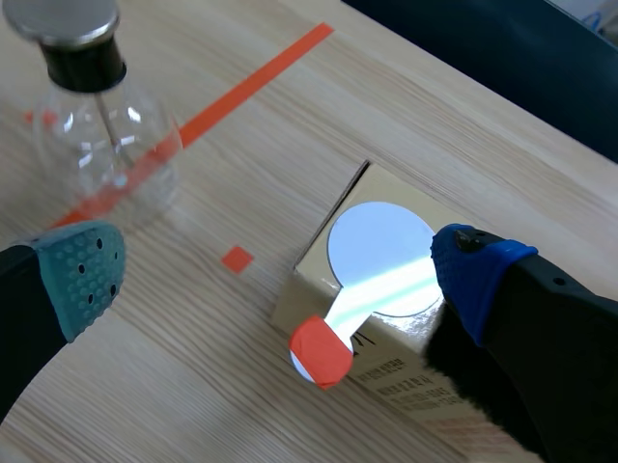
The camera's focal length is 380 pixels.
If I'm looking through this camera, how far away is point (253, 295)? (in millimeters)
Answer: 290 millimeters
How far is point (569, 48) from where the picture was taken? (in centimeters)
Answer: 47.0 centimeters
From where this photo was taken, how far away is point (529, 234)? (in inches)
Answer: 14.8 inches
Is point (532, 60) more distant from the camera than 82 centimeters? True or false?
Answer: false
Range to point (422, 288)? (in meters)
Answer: 0.203 meters
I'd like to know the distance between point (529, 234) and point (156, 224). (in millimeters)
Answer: 350 millimeters
